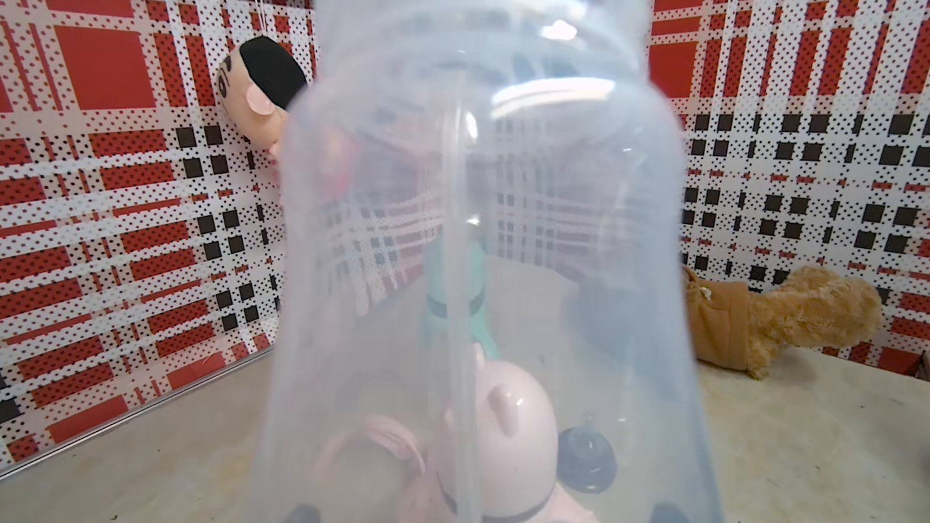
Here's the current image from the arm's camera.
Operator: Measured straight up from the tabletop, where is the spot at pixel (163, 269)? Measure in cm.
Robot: 12.9 cm
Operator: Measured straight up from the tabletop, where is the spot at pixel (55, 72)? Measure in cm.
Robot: 33.7 cm
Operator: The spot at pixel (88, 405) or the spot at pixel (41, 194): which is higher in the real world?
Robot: the spot at pixel (41, 194)
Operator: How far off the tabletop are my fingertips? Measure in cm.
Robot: 22.0 cm
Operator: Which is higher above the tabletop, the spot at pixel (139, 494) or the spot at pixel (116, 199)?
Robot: the spot at pixel (116, 199)
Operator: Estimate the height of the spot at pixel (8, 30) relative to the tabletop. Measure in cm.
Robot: 36.8 cm
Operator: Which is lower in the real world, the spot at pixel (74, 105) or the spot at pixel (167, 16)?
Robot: the spot at pixel (74, 105)
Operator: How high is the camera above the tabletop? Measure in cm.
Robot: 30.3 cm
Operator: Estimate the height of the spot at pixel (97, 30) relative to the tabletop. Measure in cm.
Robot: 37.4 cm
